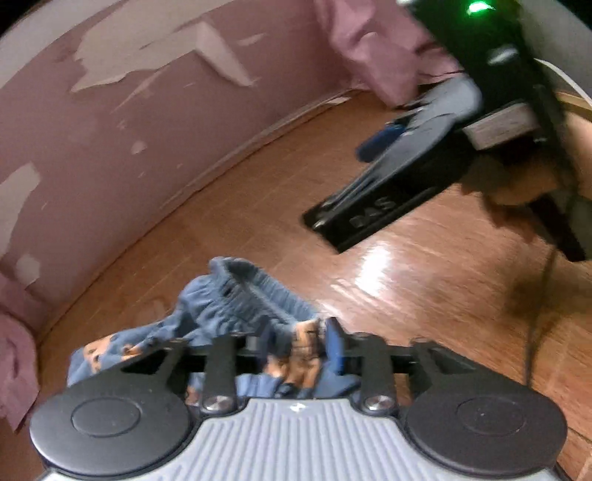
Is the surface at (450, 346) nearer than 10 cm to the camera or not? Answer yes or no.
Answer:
No
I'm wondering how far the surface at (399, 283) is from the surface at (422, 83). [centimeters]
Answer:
Approximately 48.6 cm
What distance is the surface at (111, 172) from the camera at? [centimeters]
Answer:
Approximately 41.4 cm
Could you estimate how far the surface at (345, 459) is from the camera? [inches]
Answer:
Approximately 1.5 in
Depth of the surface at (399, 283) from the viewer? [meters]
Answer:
Approximately 0.199 m
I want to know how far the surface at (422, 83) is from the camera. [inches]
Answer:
Approximately 17.7 in
